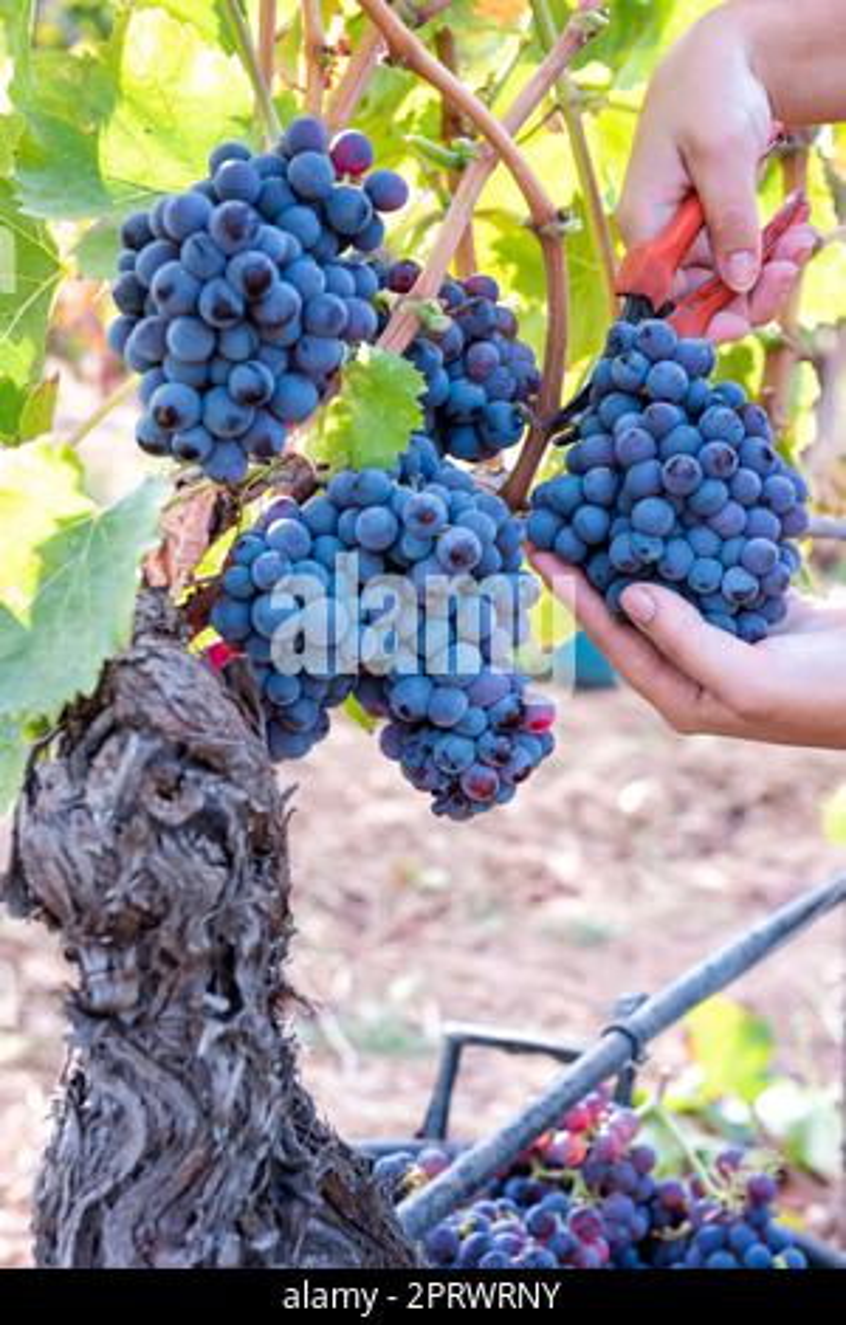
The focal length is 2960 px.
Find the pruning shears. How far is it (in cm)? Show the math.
Position in the image: (661, 277)
Edges: (548, 421), (802, 193)
Size in pixels = √((802 - 548)² + (421 - 193)²) = 341 px
True size ≈ 17.3 cm
Depth = focal length · true size / size in pixels = 2960 · 17.3 / 341 = 150.2 cm
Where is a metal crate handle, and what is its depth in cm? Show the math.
Position in the image: (509, 1047)
Edges: (435, 1081), (641, 1002)
Size in pixels = √((641 - 435)² + (1081 - 1002)²) = 221 px
True size ≈ 14.4 cm
Depth = focal length · true size / size in pixels = 2960 · 14.4 / 221 = 192.9 cm
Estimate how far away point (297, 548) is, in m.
1.351
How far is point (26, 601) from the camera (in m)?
1.325
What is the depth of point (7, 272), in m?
1.563
